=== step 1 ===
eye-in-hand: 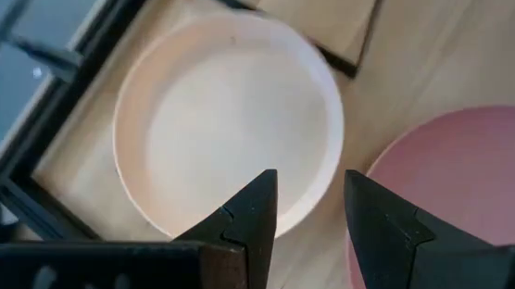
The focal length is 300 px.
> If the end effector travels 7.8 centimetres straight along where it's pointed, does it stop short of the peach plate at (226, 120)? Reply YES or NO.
YES
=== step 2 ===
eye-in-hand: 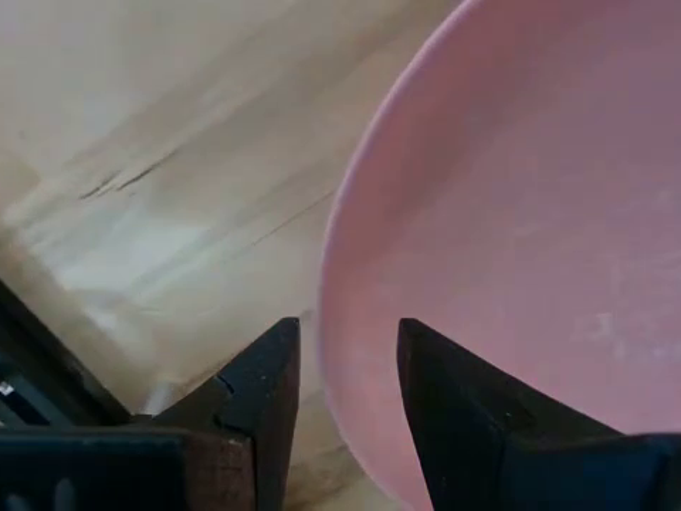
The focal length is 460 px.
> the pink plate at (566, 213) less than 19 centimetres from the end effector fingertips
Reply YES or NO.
YES
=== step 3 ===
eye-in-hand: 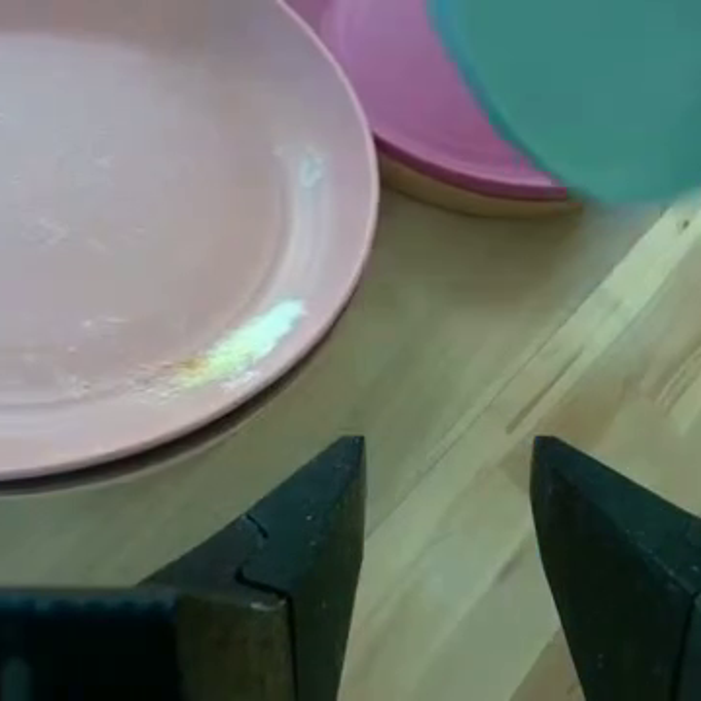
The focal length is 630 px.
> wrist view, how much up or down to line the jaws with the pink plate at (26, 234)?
Looks like 3 centimetres up.
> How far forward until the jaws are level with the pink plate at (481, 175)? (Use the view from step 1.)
The pink plate at (481, 175) is 10 centimetres ahead.
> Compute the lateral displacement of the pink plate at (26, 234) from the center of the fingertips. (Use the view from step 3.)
Should be 12 centimetres to the left.
